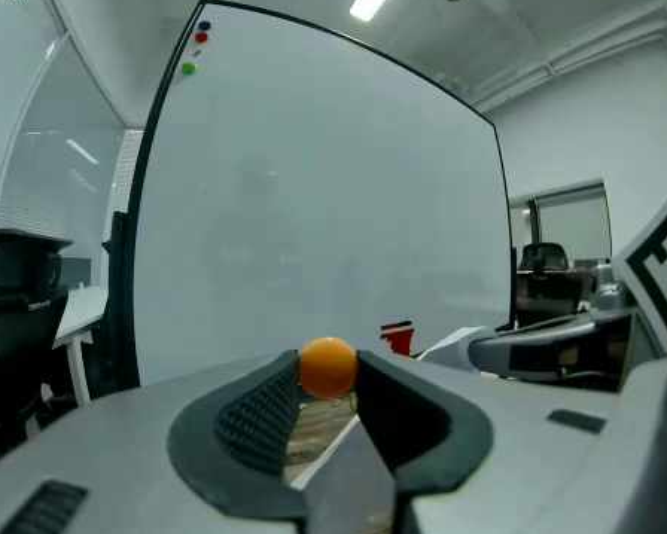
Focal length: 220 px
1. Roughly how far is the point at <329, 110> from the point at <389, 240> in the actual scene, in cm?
32.8 centimeters.
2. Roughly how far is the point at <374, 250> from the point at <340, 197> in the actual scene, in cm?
13.8 centimeters.
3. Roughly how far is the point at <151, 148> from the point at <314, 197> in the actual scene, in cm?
31.7 centimeters.
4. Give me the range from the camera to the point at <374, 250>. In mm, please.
487 millimeters.
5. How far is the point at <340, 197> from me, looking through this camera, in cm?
44.8 centimeters.
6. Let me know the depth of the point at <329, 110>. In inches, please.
17.1 inches.
